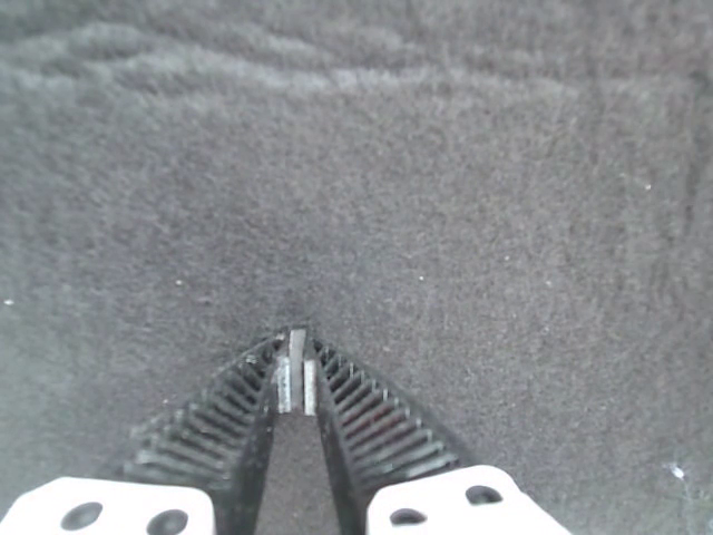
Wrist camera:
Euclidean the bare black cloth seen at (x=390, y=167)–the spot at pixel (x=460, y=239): 29 mm
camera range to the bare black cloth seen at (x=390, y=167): 137 mm
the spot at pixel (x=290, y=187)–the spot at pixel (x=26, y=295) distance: 76 mm
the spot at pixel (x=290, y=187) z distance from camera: 134 mm
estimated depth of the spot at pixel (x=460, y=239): 144 mm
